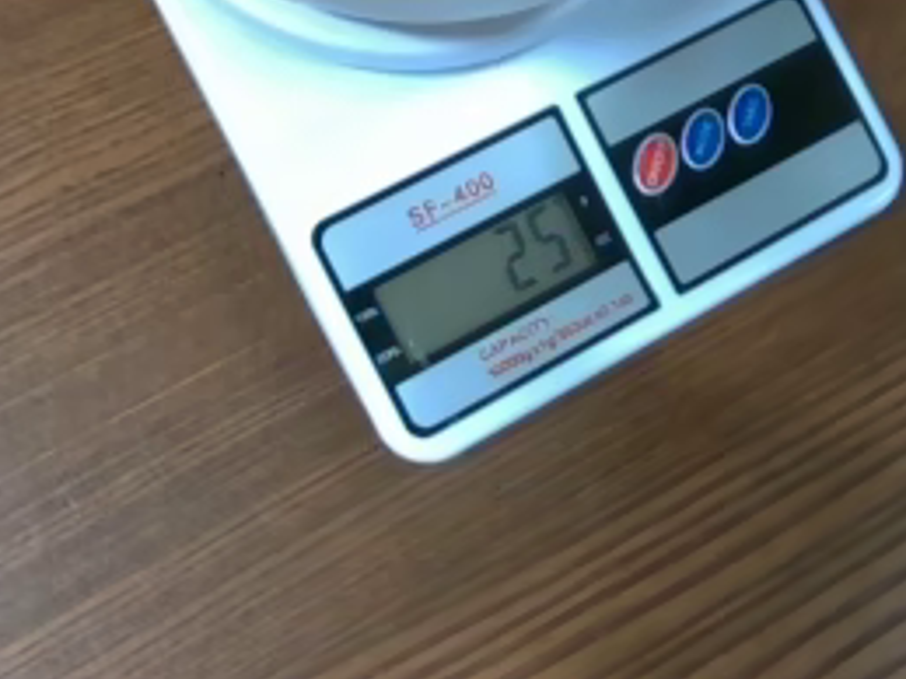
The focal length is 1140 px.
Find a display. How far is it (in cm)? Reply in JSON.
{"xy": [505, 267], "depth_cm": 27.1}
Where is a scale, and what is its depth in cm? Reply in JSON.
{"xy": [543, 173], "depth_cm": 27.6}
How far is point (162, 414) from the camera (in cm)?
27.0
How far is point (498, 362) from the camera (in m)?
0.268
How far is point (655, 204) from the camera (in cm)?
28.1
